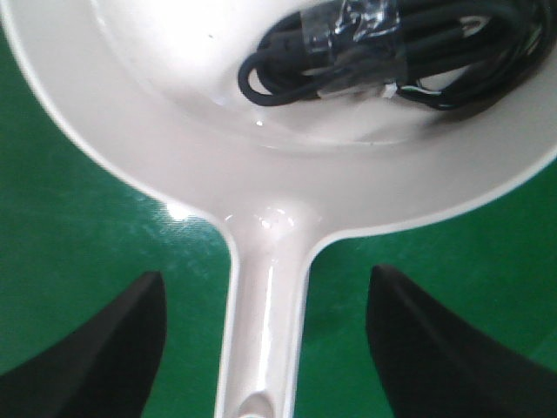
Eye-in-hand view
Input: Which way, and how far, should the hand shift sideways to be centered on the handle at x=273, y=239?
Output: Right 0.3 centimetres
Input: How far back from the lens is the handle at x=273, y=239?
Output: 16.4 centimetres
